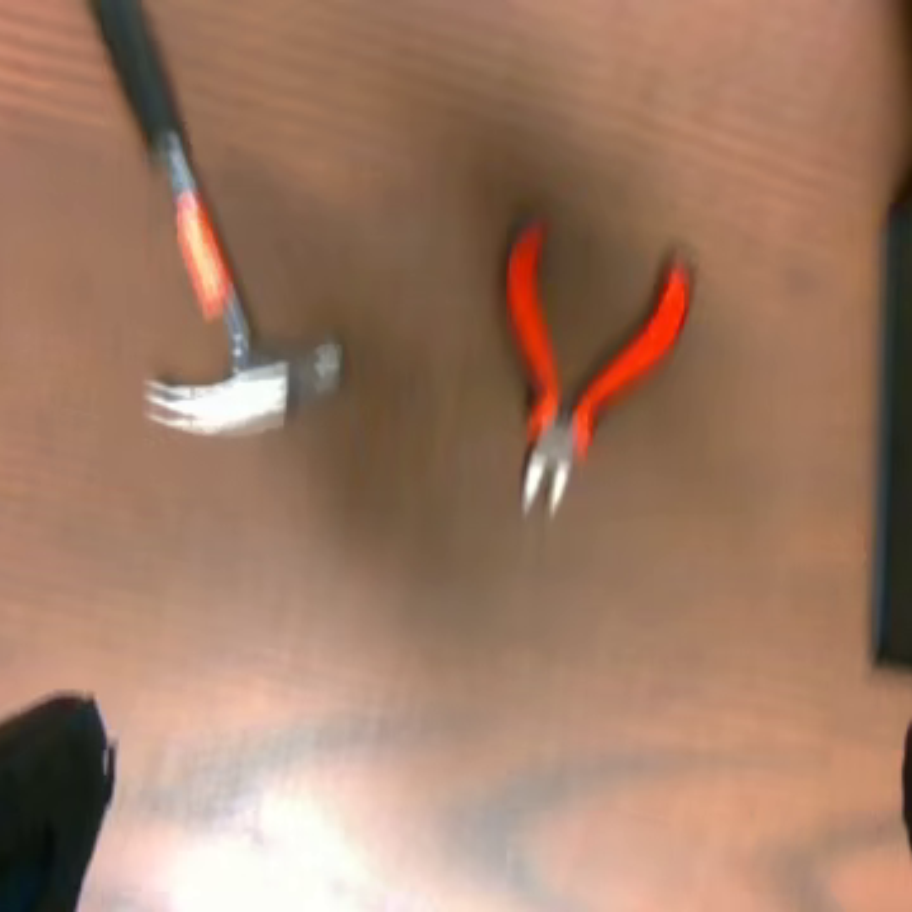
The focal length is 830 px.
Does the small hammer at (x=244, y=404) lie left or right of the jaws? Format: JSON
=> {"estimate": "left"}
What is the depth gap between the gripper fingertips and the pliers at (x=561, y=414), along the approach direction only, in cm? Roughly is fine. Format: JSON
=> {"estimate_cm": 21}
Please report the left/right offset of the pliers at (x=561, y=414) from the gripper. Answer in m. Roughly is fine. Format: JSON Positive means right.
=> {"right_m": 0.02}
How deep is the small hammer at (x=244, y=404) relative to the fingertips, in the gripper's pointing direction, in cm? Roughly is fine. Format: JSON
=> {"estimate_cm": 19}
